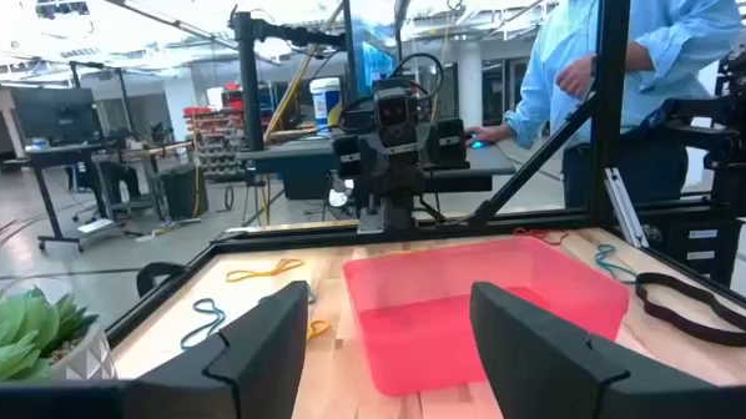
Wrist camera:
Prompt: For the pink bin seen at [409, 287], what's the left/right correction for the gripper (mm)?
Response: Right by 50 mm.

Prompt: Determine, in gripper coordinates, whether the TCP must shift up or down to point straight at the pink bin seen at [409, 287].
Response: Down.

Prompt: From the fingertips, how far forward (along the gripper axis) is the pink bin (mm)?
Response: 302 mm.

